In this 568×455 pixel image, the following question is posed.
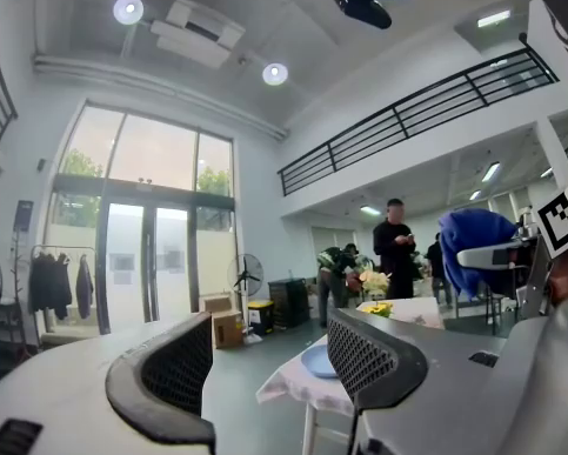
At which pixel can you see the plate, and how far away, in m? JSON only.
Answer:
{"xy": [318, 363], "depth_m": 0.619}

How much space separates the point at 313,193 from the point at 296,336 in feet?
9.077

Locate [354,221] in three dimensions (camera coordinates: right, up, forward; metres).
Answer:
(2.918, 0.239, 7.157)

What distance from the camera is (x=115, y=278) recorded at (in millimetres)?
2052

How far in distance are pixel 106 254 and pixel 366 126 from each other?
512.9cm

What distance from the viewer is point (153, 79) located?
225.4cm

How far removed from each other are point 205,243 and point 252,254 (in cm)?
98.7

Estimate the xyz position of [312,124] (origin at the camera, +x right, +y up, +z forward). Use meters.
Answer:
(0.729, 2.574, 4.055)

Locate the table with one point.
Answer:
(339, 394)

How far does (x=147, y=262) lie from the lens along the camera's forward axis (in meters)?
2.457

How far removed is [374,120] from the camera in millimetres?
2964

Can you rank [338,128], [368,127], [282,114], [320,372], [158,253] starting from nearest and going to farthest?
[320,372] → [158,253] → [368,127] → [338,128] → [282,114]

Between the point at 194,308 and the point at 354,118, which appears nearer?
the point at 194,308

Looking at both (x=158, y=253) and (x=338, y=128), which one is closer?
(x=158, y=253)

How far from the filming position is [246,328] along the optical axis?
102.60 inches

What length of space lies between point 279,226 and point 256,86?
368.3 centimetres

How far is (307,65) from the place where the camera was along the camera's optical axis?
3.399 meters

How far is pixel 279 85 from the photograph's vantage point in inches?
152.19

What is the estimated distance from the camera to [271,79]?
308.7cm
